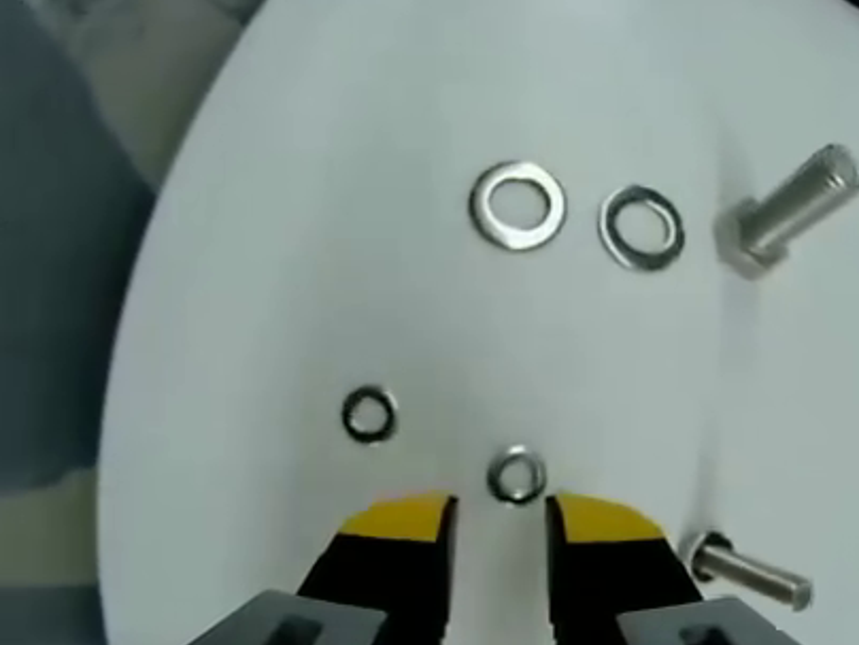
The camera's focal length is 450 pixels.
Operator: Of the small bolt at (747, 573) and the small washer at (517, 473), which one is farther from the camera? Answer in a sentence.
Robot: Of the small washer at (517, 473) and the small bolt at (747, 573), the more distant from the viewpoint is the small washer.
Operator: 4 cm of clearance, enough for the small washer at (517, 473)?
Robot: Yes.
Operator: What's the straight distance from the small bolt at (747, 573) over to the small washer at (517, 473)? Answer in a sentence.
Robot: The small bolt at (747, 573) and the small washer at (517, 473) sit about 8.2 cm from each other.
